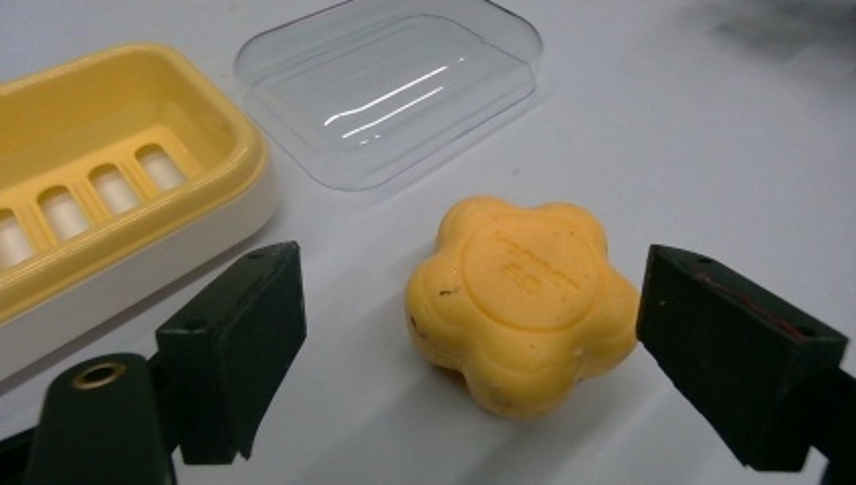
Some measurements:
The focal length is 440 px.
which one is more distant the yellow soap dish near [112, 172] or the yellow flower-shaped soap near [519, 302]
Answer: The yellow soap dish
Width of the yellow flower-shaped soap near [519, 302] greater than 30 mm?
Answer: Yes
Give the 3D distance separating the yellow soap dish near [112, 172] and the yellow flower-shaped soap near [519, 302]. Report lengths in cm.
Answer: 16.2 cm
